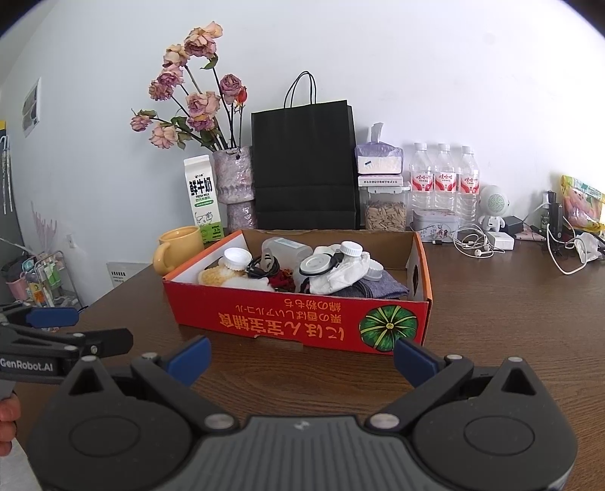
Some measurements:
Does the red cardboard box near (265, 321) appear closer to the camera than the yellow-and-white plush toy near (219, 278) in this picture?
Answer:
Yes
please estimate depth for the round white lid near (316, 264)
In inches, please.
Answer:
13.9 in
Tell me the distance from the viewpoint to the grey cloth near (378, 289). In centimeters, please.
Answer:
33.3 cm
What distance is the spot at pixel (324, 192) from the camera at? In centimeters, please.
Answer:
64.2 cm
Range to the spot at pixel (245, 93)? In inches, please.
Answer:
19.5 in
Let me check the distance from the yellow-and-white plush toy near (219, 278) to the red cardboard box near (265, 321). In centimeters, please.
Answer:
10.6 cm
